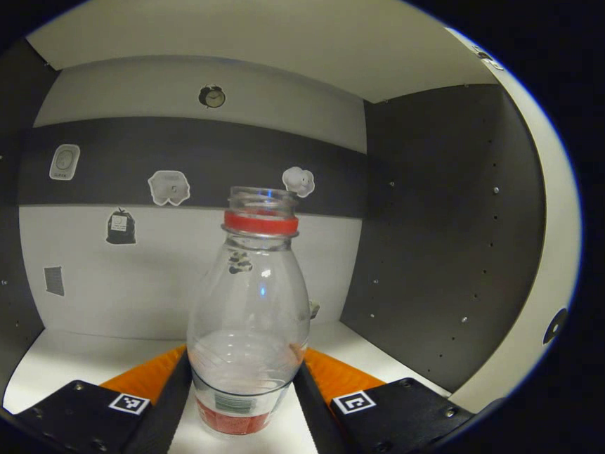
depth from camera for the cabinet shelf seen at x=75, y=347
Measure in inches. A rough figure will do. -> 5
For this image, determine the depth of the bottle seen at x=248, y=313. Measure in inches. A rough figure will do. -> 3
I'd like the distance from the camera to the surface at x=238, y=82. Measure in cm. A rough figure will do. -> 22
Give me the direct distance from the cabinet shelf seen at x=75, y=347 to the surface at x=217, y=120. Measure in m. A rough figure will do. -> 0.38
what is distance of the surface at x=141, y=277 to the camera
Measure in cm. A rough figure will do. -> 21
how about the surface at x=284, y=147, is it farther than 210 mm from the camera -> Yes.
